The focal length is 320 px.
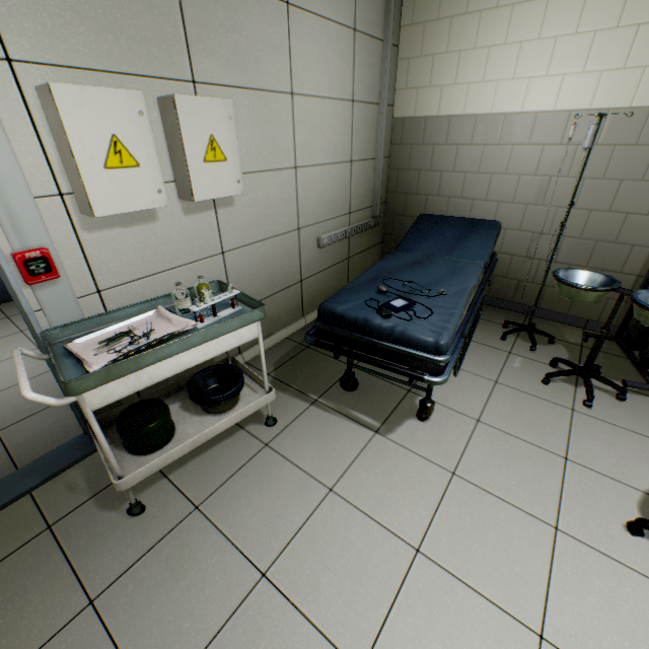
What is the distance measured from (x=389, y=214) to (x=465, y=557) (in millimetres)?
3495

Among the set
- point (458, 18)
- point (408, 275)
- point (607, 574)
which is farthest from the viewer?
point (458, 18)

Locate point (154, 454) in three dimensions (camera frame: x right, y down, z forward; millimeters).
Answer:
(-882, 677, 1686)

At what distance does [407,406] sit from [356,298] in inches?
35.9

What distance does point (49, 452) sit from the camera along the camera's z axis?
6.45 ft

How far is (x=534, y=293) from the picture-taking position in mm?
3383

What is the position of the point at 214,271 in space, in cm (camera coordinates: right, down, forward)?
(-78, -38, 229)

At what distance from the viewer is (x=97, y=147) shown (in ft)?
4.68

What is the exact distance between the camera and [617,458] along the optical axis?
1930 millimetres

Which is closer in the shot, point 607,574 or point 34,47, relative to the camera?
point 34,47

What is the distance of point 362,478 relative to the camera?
1.83 meters

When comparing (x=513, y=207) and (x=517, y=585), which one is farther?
(x=513, y=207)

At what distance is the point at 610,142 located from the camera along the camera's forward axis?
2615 millimetres

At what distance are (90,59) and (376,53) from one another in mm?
2544

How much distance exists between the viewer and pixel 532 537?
1.55m

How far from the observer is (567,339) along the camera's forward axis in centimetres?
307

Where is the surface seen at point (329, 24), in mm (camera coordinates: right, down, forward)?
(35, -2267, 2455)

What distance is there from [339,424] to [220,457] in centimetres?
77

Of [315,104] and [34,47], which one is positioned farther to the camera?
[315,104]

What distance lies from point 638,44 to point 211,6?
295cm

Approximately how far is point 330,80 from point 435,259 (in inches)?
66.3

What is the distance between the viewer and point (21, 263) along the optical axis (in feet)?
4.67

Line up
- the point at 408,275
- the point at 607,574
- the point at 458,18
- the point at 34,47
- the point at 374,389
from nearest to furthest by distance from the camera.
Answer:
1. the point at 34,47
2. the point at 607,574
3. the point at 408,275
4. the point at 374,389
5. the point at 458,18
